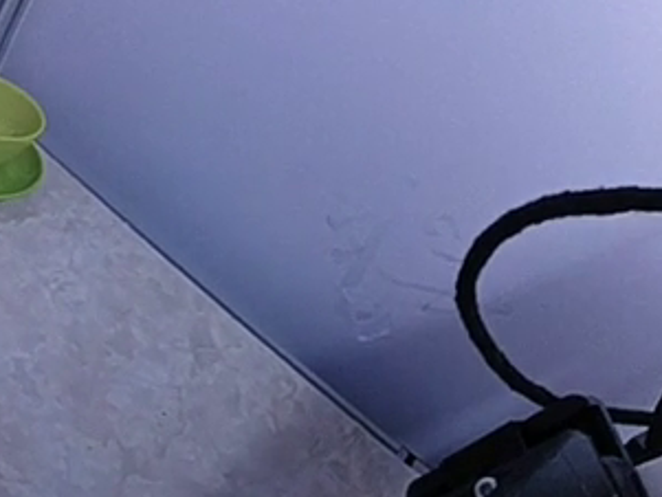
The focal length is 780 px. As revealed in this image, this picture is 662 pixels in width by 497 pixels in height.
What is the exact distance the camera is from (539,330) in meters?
0.707

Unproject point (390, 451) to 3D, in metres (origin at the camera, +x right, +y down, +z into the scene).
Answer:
(0.057, 0.197, 0.735)

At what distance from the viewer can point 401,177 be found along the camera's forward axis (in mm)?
721

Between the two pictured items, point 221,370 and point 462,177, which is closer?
point 221,370

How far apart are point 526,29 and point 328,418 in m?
0.385

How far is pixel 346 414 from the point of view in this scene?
69.7 centimetres

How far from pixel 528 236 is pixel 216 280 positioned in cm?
32.7

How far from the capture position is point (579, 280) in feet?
2.243

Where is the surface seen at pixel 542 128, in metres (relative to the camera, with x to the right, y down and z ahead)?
(0.185, -0.108, 0.666)

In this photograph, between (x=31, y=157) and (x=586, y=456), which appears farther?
(x=31, y=157)

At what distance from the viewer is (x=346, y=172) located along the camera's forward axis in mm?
739

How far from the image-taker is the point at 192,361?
0.629 meters

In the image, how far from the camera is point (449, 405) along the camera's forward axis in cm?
75.8

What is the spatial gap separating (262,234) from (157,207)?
0.126 metres

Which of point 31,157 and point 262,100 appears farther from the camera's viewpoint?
point 262,100

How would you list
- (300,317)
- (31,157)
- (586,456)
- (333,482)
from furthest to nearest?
(300,317) > (31,157) > (333,482) > (586,456)

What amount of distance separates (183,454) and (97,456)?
0.070 meters

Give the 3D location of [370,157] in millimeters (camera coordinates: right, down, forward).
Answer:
(37, -86, 727)

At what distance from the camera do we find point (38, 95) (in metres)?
0.841

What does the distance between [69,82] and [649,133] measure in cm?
60.1

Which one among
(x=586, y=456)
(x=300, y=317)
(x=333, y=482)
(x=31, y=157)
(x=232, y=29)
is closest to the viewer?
(x=586, y=456)

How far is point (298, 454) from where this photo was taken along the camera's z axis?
61.5 centimetres

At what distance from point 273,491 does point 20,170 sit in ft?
1.216
